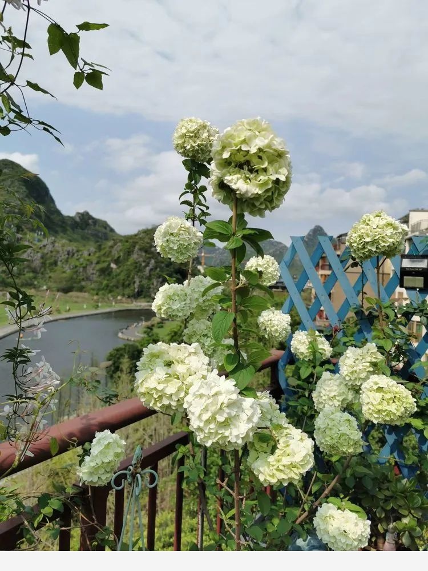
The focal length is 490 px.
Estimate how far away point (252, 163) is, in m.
0.756
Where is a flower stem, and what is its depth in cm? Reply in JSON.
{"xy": [236, 349], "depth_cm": 86.6}
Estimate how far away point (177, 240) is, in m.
1.174
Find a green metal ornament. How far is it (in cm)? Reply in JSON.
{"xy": [134, 494], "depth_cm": 85.2}
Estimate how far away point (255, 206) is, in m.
0.783
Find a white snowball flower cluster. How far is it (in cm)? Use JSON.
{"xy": [250, 167], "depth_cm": 76.4}
